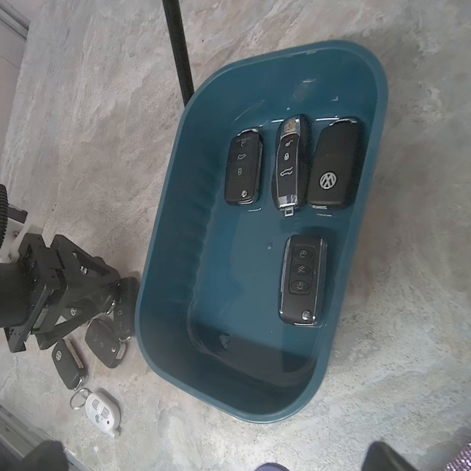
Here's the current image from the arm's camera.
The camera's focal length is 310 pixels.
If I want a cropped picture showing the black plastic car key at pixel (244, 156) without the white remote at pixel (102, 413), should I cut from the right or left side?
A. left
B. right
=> A
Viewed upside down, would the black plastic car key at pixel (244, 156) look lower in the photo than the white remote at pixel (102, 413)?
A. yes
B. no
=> A
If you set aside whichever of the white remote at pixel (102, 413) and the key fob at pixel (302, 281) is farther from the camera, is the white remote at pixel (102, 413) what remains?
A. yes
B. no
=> B
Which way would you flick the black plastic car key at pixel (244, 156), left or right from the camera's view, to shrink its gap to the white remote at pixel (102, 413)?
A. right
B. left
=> B
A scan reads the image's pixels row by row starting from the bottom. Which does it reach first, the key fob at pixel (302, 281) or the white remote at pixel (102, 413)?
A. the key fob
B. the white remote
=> B
